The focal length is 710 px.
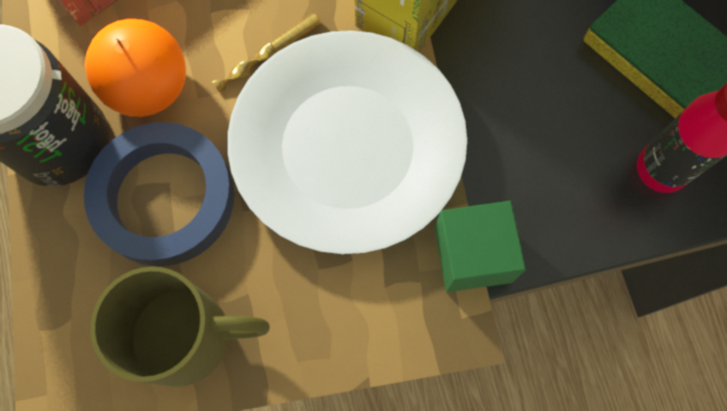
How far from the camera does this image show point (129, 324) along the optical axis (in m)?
0.520

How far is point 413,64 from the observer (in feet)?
1.897

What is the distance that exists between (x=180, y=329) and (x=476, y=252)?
0.227 metres

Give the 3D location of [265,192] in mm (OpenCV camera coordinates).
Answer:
(-76, -10, 552)

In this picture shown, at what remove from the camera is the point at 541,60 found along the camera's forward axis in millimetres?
601

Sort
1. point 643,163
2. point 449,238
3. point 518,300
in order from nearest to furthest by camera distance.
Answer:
point 449,238 < point 643,163 < point 518,300

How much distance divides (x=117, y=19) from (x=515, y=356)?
987 mm

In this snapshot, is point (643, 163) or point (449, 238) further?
point (643, 163)

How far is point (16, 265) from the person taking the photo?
21.76 inches

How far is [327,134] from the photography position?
0.578 metres

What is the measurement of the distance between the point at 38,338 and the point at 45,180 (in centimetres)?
12.1

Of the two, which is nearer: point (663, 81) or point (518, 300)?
point (663, 81)

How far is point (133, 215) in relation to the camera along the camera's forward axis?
1.849ft

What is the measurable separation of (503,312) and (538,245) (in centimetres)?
83.8

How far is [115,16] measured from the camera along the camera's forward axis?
61.5 cm

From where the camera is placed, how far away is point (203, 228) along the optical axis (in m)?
0.535

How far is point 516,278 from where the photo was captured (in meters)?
0.529

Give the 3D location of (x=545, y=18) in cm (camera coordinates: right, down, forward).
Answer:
(15.7, -16.1, 61.2)

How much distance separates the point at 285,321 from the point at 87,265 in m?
0.161

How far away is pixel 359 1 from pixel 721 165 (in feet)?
1.048

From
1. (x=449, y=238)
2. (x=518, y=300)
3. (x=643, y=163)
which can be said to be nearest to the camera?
(x=449, y=238)

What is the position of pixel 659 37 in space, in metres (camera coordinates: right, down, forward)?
(0.241, -0.137, 0.579)
